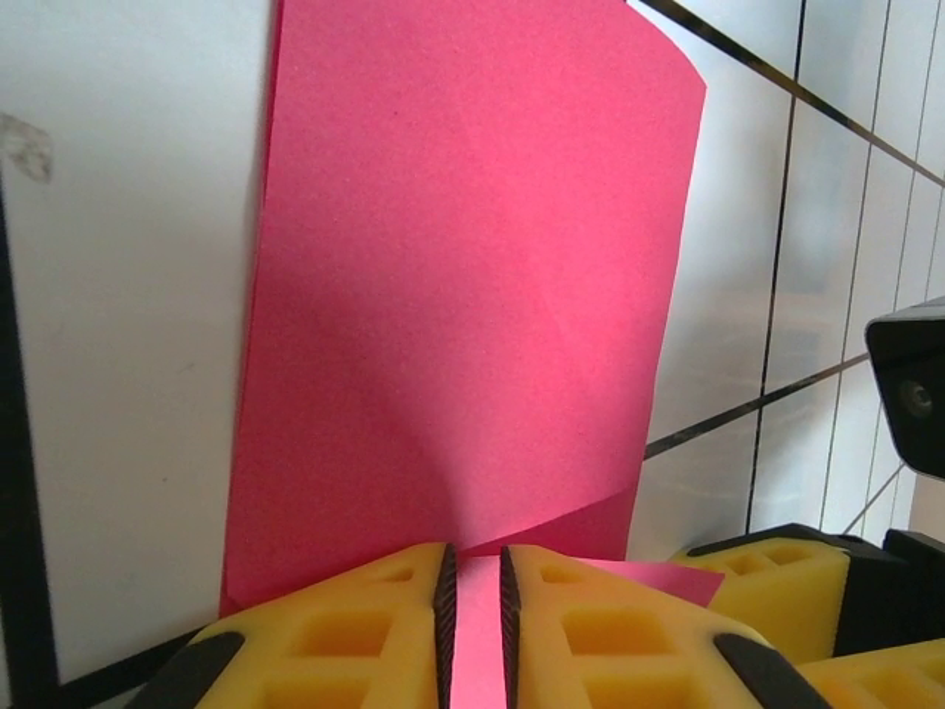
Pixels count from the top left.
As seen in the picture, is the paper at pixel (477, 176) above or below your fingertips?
above
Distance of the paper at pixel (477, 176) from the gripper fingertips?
2.5 in
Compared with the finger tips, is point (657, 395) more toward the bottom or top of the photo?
top
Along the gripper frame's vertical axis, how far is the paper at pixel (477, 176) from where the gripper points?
up 2.2 in
